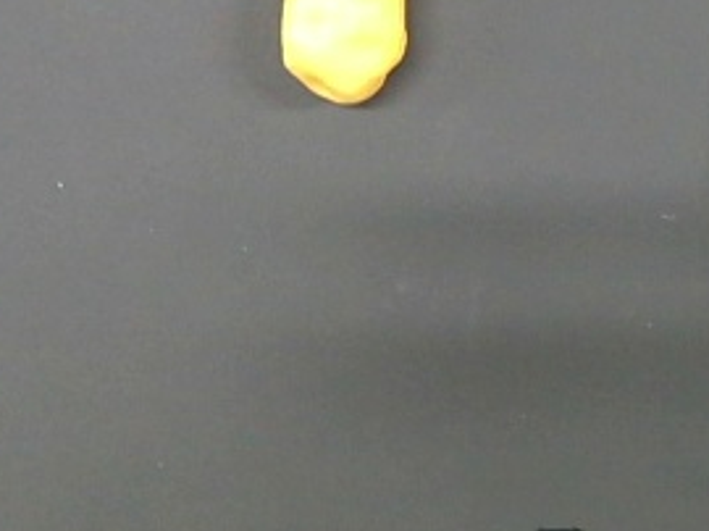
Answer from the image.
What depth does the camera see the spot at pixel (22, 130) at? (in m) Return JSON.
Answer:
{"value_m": 0.560}
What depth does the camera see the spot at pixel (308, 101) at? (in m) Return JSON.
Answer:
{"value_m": 0.561}
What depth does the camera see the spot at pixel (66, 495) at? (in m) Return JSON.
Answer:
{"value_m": 0.631}
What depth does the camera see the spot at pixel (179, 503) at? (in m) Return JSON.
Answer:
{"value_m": 0.634}
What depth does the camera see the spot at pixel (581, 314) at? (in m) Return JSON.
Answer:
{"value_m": 0.603}
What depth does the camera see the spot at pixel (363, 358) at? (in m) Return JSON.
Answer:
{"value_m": 0.609}
